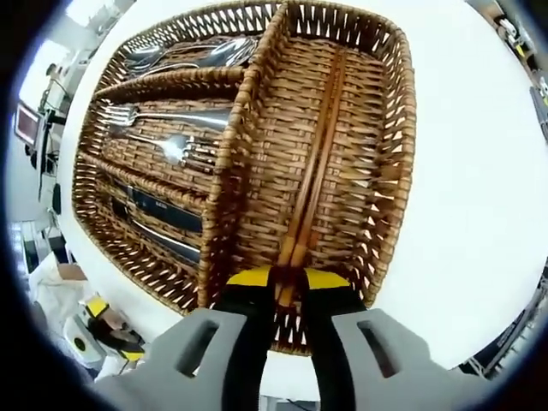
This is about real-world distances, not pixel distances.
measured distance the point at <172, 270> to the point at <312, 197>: 5.7 in
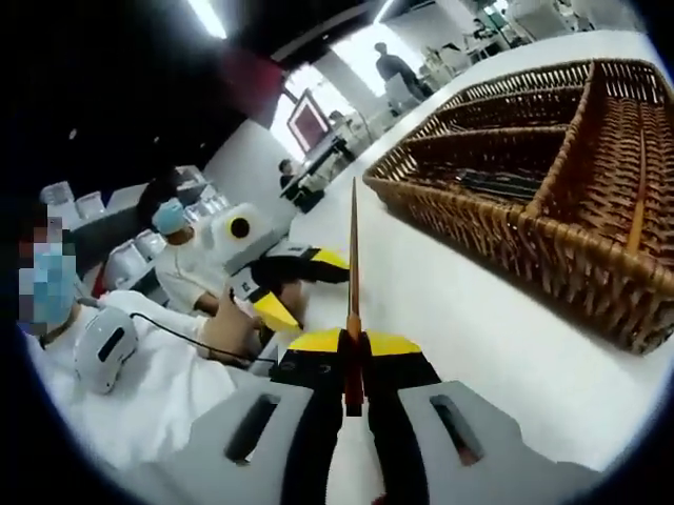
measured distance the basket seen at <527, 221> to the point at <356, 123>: 110.6 in
